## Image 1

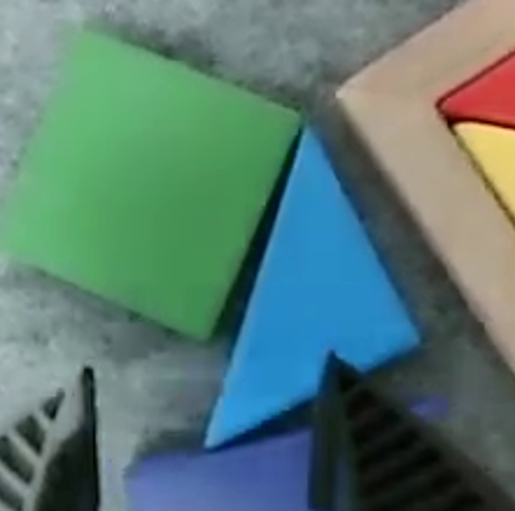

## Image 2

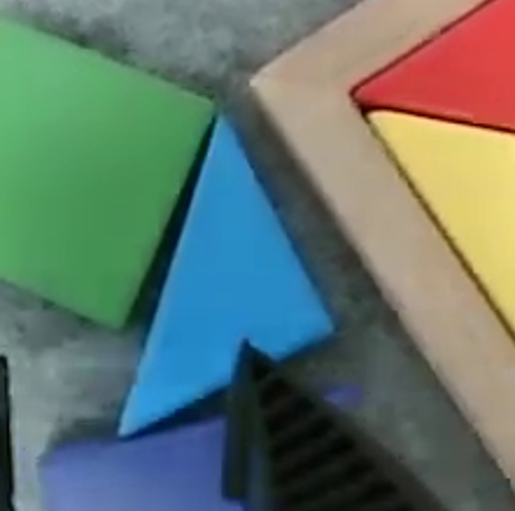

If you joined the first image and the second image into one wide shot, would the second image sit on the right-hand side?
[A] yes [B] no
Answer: A
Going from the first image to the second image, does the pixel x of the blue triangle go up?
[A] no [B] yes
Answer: A
